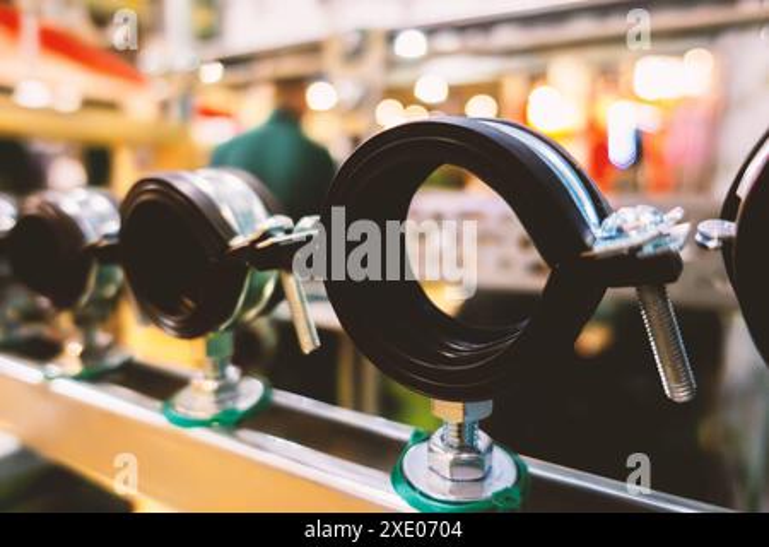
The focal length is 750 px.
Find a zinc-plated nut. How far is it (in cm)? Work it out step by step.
Location: (462, 411)
Endpoints: (433, 411), (491, 411)
Size in the image = 491 - 433 = 58 px
Real size ≈ 1.3 cm
Depth = focal length × real size / size in the image = 750 × 1.3 / 58 = 16.8 cm
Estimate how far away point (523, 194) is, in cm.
14.4
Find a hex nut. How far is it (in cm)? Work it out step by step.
Location: (460, 458)
Endpoints: (428, 457), (491, 458)
Size in the image = √((491 - 428)² + (458 - 457)²) = 63 px
Real size ≈ 1.5 cm
Depth = focal length × real size / size in the image = 750 × 1.5 / 63 = 17.9 cm
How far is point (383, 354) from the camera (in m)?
0.173
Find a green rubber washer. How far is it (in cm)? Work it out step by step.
Location: (472, 506)
Endpoints: (390, 481), (525, 496)
Size in the image = √((525 - 390)² + (496 - 481)²) = 136 px
Real size ≈ 3.2 cm
Depth = focal length × real size / size in the image = 750 × 3.2 / 136 = 17.6 cm
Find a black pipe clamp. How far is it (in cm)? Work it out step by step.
Location: (540, 214)
Endpoints: (328, 286), (677, 255)
Size in the image = √((677 - 328)² + (286 - 255)²) = 350 px
Real size ≈ 7.2 cm
Depth = focal length × real size / size in the image = 750 × 7.2 / 350 = 15.4 cm
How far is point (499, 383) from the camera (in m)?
0.155
